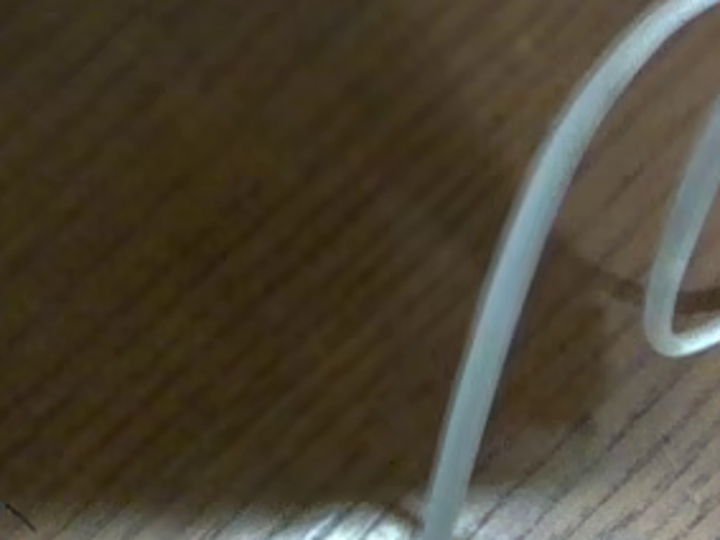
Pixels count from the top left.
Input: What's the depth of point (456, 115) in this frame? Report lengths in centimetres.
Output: Around 11.4 centimetres.
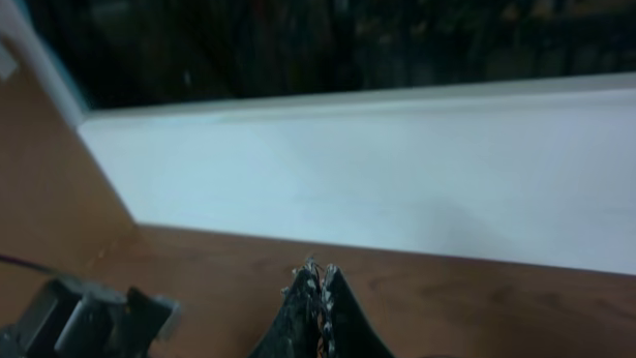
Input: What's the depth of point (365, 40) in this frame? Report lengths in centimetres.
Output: Around 63.1 centimetres.
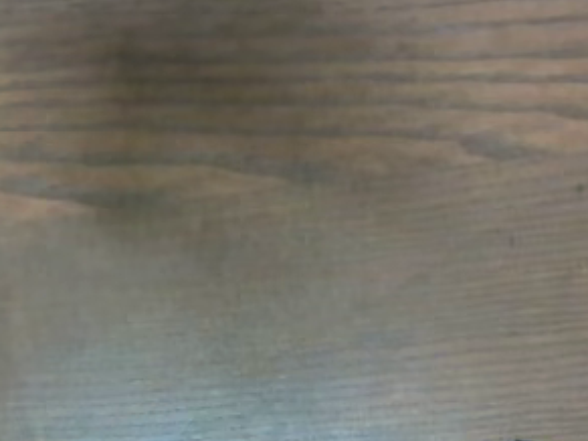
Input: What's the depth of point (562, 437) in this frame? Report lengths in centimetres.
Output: Around 29.5 centimetres.
